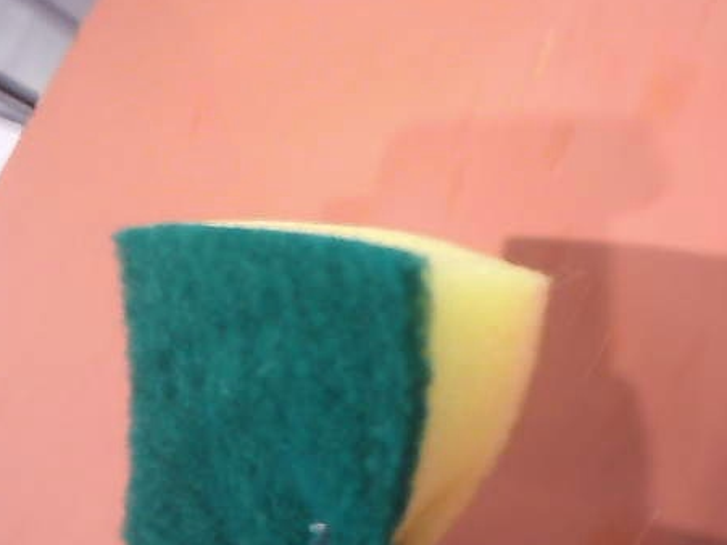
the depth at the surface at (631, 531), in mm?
165
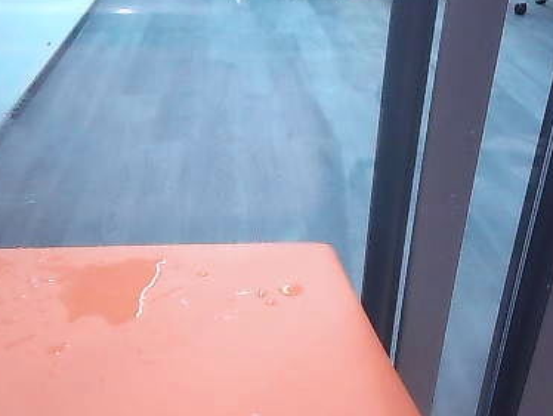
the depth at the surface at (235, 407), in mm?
360
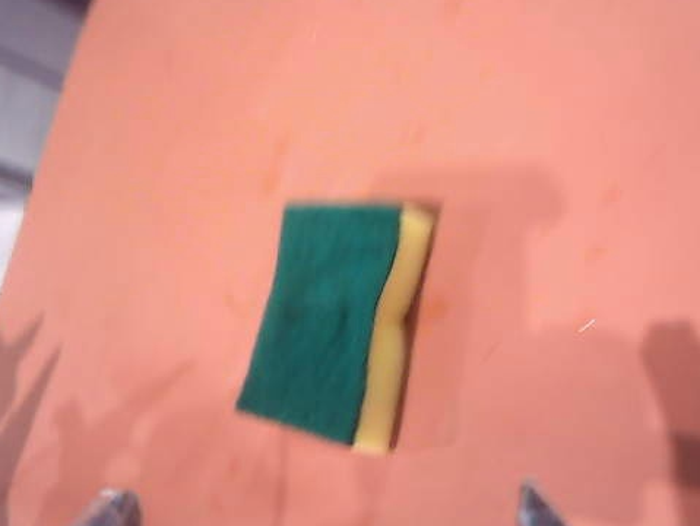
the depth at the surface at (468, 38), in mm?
315
